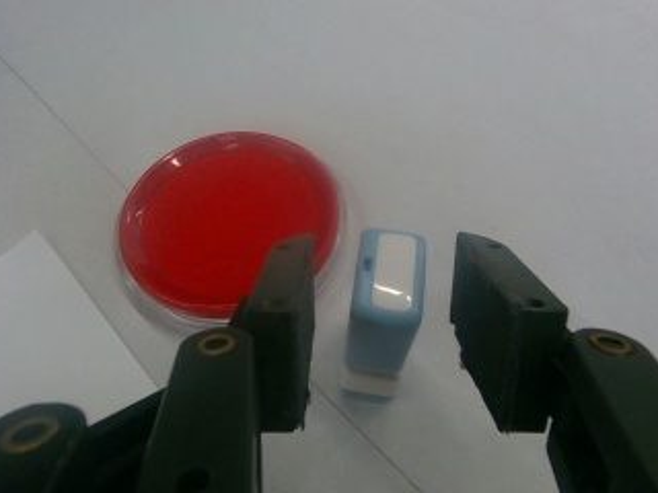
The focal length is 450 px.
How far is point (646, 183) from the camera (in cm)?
17.9
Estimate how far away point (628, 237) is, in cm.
16.6
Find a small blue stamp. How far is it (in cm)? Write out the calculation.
Pixel: (381, 309)
Endpoints: (350, 308), (421, 318)
Apparent size = √((421 − 350)² + (318 − 308)²) = 72 px
Real size ≈ 1.4 cm
Distance from the camera = focal length × real size ÷ apparent size = 450 × 1.4 ÷ 72 = 8.8 cm
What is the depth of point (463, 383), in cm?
13.9
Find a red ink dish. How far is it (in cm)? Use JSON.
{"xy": [229, 220], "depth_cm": 15.5}
